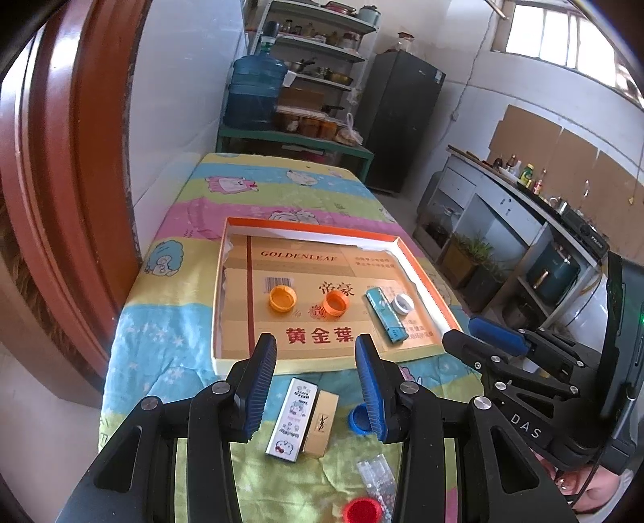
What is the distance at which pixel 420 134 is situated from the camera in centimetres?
202.4

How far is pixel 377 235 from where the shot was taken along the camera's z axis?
1.386ft

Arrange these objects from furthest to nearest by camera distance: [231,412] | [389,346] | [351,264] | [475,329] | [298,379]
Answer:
[351,264] > [389,346] > [298,379] > [475,329] > [231,412]

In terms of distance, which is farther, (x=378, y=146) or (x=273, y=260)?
(x=378, y=146)

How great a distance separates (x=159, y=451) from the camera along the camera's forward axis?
47mm

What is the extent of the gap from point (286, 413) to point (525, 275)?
56.88 inches

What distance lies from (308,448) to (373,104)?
241.2 cm

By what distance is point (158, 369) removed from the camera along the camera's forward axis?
0.185 metres

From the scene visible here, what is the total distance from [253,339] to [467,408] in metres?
0.212

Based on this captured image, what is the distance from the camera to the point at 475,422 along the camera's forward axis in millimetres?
56

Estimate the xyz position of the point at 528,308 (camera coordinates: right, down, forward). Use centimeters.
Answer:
(117.9, 18.4, 100.9)

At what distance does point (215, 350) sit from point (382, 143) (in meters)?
2.356

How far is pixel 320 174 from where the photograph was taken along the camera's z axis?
0.700m

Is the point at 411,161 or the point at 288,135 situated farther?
the point at 411,161

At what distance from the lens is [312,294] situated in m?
0.307

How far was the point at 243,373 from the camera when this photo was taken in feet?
0.285

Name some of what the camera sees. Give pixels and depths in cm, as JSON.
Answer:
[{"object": "white cartoon box", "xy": [291, 416], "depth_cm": 18.5}]

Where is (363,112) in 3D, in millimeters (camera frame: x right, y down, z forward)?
(435, -1539, 1942)
